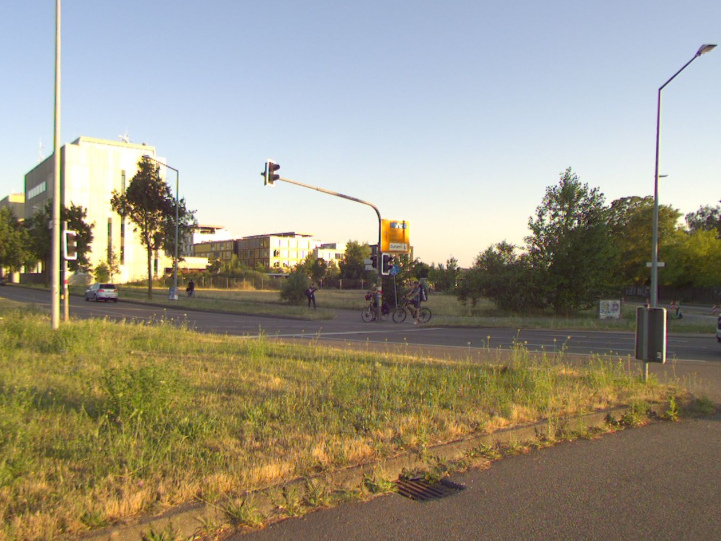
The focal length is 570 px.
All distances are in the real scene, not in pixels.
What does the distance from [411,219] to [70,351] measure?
1917 cm

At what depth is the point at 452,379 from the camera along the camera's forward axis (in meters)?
7.77

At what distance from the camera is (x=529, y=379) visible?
26.0 feet

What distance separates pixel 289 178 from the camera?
891 inches

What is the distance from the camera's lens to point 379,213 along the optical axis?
26603 millimetres

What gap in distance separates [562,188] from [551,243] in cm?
304

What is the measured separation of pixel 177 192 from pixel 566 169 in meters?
25.9

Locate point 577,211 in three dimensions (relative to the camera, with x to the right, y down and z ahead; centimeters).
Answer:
(1217, -320, 3345)

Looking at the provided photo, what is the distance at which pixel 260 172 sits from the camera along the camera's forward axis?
21522mm

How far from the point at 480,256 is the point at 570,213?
200 inches

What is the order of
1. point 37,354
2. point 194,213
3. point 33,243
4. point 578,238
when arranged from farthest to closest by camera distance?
point 33,243
point 194,213
point 578,238
point 37,354

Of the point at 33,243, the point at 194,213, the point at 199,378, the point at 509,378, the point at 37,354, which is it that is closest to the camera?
the point at 199,378

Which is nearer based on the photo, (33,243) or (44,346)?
(44,346)

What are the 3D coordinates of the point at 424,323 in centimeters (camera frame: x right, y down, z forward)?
(272, 219, 2466)

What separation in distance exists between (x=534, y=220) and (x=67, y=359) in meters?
28.5

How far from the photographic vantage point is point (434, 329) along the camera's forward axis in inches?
842

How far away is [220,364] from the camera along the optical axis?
8.53 meters

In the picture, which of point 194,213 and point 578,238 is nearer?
point 578,238

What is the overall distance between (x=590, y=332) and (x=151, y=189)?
1318 inches

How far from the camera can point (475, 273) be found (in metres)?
33.1

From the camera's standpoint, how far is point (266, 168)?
848 inches

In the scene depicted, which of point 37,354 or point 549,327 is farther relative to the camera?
point 549,327

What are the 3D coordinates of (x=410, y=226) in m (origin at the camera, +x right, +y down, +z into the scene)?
(2.34, -2.00, 27.52)
